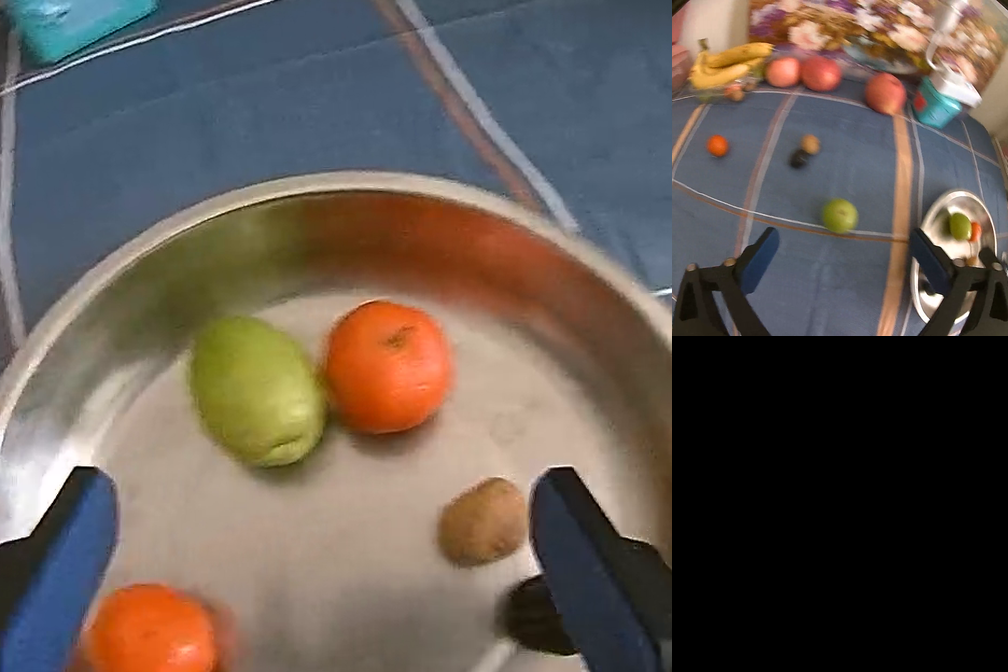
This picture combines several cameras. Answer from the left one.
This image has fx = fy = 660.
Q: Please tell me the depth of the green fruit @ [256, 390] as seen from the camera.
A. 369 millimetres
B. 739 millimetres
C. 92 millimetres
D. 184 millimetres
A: D
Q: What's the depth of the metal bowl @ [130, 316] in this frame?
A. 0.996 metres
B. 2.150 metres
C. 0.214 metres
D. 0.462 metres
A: C
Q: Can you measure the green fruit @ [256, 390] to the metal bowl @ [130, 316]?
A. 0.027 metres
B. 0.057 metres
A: B
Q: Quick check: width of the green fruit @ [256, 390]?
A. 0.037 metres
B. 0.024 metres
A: A
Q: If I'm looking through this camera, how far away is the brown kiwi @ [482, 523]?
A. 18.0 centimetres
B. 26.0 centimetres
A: A
